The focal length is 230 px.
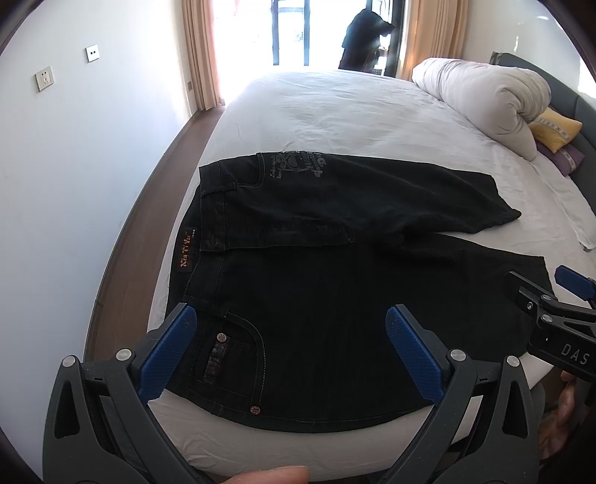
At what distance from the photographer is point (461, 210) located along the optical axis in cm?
38.7

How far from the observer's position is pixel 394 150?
517 millimetres

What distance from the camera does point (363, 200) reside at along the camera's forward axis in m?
0.38

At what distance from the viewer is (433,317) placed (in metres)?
0.27

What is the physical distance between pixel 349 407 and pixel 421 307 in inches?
6.42

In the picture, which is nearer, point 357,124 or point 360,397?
point 360,397

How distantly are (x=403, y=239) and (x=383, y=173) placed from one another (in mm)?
173

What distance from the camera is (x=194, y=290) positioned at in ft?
0.87

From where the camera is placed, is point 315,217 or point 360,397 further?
point 315,217

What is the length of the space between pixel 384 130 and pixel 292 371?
2.205 feet

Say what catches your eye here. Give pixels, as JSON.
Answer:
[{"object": "yellow pillow", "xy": [554, 129]}, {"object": "white bed", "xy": [335, 111]}, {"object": "wall", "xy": [74, 168]}, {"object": "rolled white duvet", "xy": [484, 96]}]

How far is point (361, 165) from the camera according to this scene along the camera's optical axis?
1.458 feet

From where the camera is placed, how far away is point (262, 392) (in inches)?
8.19

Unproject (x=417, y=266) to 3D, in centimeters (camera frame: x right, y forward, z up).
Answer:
(17.8, 30.7, -3.5)

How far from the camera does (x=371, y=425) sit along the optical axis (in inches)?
7.51

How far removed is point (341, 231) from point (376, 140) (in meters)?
0.37

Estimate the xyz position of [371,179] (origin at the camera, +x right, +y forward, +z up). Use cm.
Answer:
(14.6, 42.1, 12.2)
